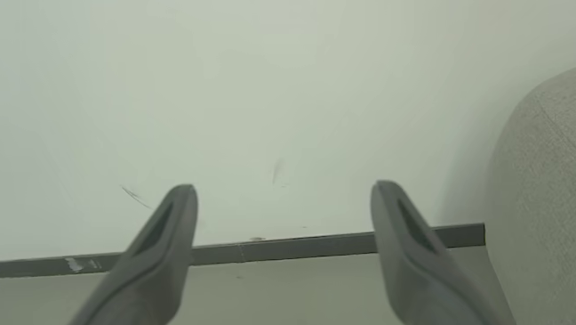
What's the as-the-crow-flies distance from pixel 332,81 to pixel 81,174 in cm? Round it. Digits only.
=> 44
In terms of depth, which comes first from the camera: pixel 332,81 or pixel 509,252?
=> pixel 509,252
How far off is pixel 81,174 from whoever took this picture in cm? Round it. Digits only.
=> 70
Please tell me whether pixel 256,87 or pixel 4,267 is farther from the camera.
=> pixel 4,267
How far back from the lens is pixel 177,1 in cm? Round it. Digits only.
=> 53
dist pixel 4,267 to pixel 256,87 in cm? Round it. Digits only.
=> 69
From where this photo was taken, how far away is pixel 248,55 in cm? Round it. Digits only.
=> 56
